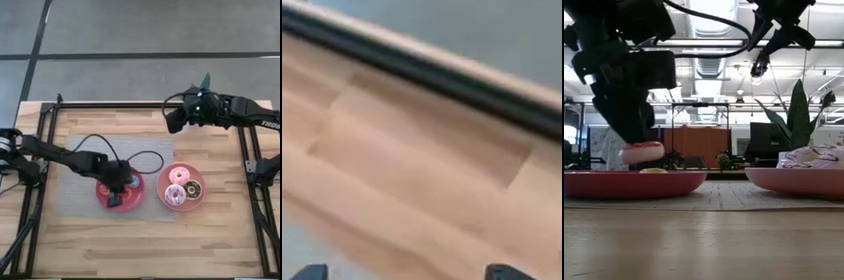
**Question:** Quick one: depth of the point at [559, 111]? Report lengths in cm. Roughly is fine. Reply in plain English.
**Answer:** Estimated at 44 cm.

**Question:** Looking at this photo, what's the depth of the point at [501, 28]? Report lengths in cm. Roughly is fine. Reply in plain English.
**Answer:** It's about 163 cm away.

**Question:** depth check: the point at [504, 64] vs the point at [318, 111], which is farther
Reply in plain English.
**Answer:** Probably the point at [504, 64].

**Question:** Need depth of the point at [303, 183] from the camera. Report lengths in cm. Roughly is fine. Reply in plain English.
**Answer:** Roughly 45 cm.

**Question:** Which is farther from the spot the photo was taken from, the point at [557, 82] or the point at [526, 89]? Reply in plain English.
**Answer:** The point at [557, 82] is further.

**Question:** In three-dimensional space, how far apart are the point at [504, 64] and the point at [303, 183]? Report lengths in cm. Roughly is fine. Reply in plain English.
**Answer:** It's about 118 cm.

